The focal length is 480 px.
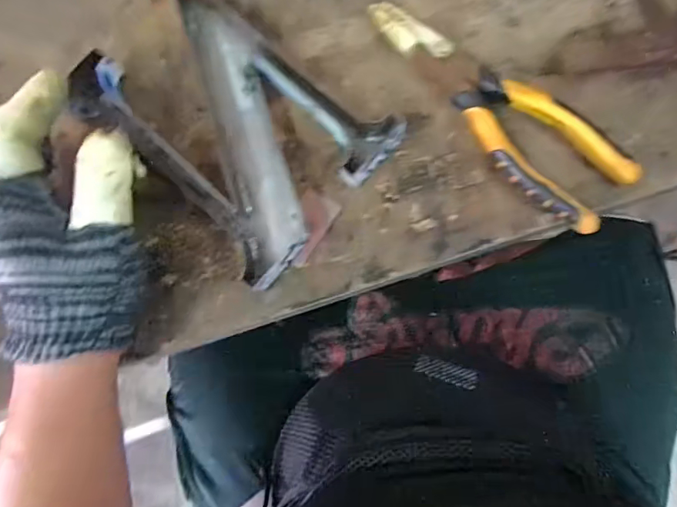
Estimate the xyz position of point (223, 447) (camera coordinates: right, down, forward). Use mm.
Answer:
(-103, 175, 439)

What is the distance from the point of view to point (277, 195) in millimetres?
305

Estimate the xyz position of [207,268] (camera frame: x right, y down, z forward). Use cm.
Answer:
(-8.3, 1.0, 30.6)

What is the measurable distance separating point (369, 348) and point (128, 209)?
0.278 meters

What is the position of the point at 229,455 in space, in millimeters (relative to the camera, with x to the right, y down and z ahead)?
(-97, 180, 433)

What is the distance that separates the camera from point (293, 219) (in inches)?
11.88

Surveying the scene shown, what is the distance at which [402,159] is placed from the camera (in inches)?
11.85

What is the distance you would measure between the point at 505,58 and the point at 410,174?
0.096 metres

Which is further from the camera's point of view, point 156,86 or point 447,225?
point 156,86

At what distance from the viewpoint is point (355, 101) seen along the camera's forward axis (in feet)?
1.003

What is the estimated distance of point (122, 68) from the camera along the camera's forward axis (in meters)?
0.324

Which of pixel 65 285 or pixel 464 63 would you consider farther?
pixel 464 63

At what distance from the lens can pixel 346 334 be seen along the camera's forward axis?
0.477 meters

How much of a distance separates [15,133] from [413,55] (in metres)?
0.226

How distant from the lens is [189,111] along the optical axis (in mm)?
320

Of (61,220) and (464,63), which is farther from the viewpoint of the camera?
(464,63)

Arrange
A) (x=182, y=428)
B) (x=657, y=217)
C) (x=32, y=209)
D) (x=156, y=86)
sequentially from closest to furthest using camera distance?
(x=32, y=209) < (x=156, y=86) < (x=182, y=428) < (x=657, y=217)

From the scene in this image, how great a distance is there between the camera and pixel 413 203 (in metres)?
0.300

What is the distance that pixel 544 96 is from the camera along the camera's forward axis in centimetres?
28.0

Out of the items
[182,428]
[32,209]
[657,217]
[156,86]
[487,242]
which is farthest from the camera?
[657,217]

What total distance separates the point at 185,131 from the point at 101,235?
4.25 inches

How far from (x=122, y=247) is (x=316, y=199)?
0.116 meters

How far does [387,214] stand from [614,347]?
29.1 cm
